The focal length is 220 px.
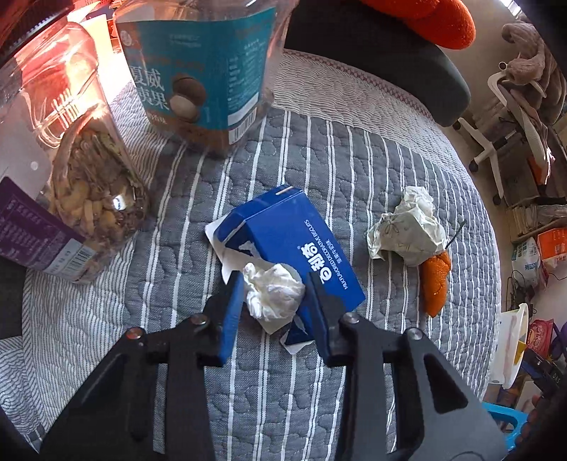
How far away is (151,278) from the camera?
0.424 feet

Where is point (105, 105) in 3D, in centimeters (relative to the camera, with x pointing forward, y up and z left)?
(6.3, 5.2, 7.4)

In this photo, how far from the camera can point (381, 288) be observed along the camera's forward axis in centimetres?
16.3

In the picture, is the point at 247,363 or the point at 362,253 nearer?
the point at 247,363

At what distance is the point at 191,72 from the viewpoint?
88mm

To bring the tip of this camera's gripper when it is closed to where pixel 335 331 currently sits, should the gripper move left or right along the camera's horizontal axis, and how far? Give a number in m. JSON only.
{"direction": "right", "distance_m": 0.023}

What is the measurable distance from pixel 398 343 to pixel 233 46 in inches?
5.63

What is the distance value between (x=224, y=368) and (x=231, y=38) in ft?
0.614

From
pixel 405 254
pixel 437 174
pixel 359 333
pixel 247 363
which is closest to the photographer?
pixel 359 333

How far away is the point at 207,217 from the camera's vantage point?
149 millimetres

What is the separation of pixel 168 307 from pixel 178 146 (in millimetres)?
125

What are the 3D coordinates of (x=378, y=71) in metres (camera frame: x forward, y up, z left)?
(0.253, 0.240, -0.166)

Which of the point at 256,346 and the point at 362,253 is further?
the point at 362,253

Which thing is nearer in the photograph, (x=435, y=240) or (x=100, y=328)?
(x=100, y=328)

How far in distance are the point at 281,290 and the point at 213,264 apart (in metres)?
0.051

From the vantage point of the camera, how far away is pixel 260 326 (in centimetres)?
13.6

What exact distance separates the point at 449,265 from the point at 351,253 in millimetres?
112

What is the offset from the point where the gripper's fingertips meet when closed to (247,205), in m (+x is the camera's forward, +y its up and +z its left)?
(0.018, 0.047, 0.018)

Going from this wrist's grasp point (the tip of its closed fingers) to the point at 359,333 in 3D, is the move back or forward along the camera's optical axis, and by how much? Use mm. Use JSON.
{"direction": "back", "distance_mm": 65}

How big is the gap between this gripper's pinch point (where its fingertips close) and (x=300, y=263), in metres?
0.019

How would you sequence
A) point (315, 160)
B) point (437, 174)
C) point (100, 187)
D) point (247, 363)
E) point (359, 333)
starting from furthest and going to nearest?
1. point (437, 174)
2. point (315, 160)
3. point (247, 363)
4. point (100, 187)
5. point (359, 333)

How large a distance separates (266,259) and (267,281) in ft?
0.042

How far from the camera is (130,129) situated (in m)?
0.161

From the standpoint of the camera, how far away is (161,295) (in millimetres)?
127

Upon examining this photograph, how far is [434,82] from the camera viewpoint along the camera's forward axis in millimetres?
236

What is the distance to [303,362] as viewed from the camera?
0.435 ft

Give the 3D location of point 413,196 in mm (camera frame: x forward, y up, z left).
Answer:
(172, 24, -130)
